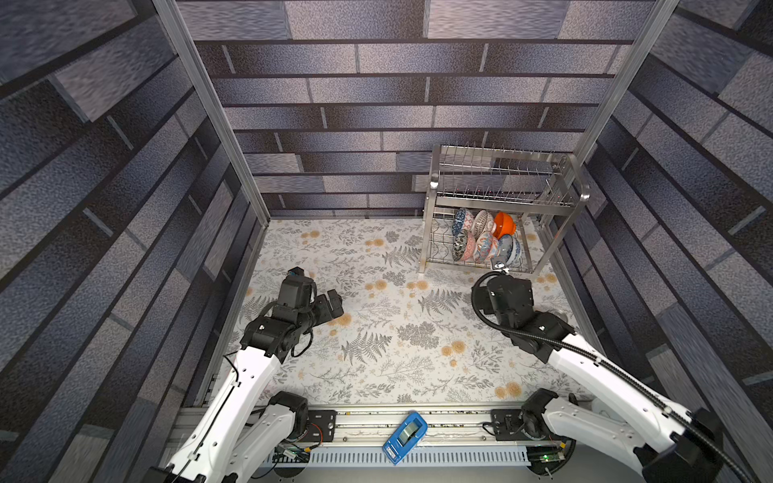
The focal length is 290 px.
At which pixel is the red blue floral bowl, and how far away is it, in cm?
(486, 249), 107.9 cm
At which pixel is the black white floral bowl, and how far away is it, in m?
(459, 241), 1.094 m
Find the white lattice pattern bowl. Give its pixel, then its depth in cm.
(480, 221), 115.8 cm
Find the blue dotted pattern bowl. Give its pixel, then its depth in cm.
(460, 216), 116.1 cm
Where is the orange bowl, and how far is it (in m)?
(504, 224), 1.062 m
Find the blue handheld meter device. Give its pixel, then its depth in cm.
(411, 429), 70.2 cm
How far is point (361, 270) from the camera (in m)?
1.071
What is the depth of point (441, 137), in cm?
100.5
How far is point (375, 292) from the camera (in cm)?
101.3
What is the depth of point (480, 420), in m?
0.777
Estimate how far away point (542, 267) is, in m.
0.966
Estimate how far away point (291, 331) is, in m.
0.532
